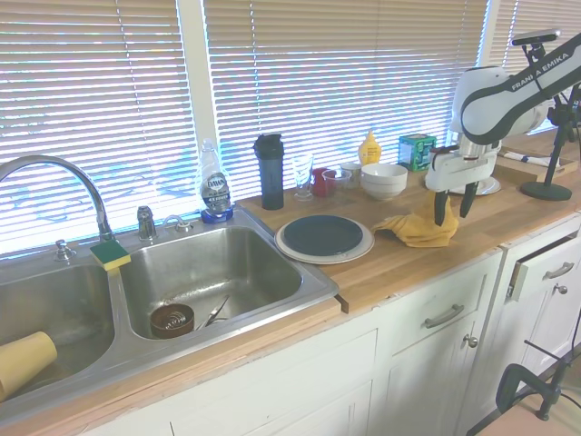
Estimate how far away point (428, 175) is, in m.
0.806
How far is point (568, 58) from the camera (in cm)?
54.2
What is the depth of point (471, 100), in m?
0.660
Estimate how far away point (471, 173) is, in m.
0.840
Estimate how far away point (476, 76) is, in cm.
72.6
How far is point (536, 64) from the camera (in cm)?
57.5
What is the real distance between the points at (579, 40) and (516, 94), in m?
0.102
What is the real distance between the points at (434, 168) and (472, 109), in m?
0.163
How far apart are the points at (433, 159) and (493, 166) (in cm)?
19.9
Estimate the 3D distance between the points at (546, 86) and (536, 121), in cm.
13.0
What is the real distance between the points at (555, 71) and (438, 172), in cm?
27.3
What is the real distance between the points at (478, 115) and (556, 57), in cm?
13.3
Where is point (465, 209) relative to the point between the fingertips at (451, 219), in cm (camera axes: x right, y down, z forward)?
3.7, -2.5, 0.6
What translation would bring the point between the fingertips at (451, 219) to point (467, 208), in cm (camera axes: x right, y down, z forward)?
4.0, -2.7, -0.1
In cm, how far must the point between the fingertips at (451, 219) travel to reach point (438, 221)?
4.9
